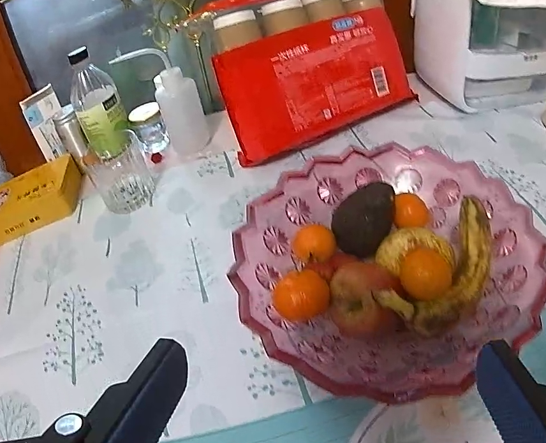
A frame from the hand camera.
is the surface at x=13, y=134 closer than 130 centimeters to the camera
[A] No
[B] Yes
[B] Yes
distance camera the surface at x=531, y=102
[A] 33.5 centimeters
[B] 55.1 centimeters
[B] 55.1 centimeters
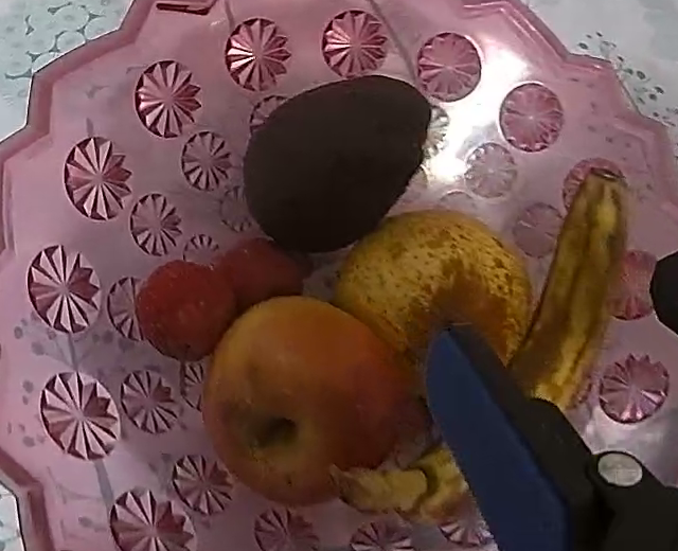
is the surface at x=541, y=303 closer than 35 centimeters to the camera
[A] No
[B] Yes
[B] Yes
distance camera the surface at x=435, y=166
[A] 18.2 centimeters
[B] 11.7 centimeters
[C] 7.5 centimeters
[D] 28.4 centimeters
[D] 28.4 centimeters
